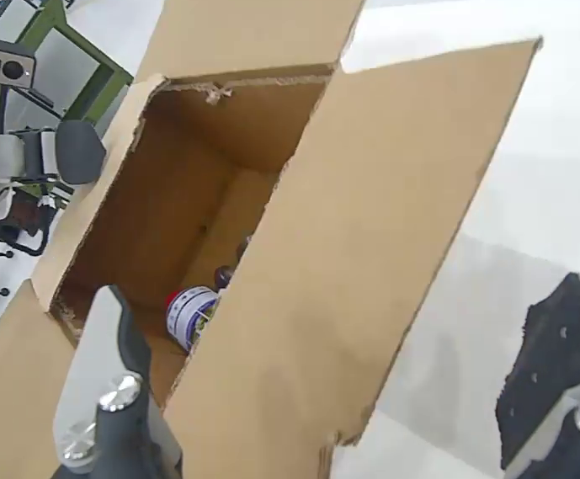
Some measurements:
Prompt: How much farther away does the spot at pixel <151, 231> sit than the can at <190, 315>?
Options: 0.12 m | 0.17 m | 0.24 m | 0.08 m
Response: 0.12 m

Prompt: Estimate the camera's range to the spot at pixel <90, 290>.
Options: 0.96 m | 0.46 m | 0.32 m | 0.67 m
Response: 0.46 m

Prompt: Along the viewing direction, how far away is the spot at pixel <124, 140>?
Options: 0.12 m | 0.70 m | 0.22 m | 0.39 m
Response: 0.39 m

Prompt: The spot at pixel <194, 247> or the spot at pixel <328, 108>: which one is nearer the camera?
Options: the spot at pixel <194, 247> | the spot at pixel <328, 108>
Response: the spot at pixel <328, 108>

Prompt: Which is farther out, the spot at pixel <550, 436> or the spot at pixel <342, 248>?
Options: the spot at pixel <342, 248> | the spot at pixel <550, 436>
Response: the spot at pixel <342, 248>

Prompt: How far is it from the can at <190, 315> over to the spot at pixel <342, 248>?
Options: 0.27 m | 0.13 m
Response: 0.27 m

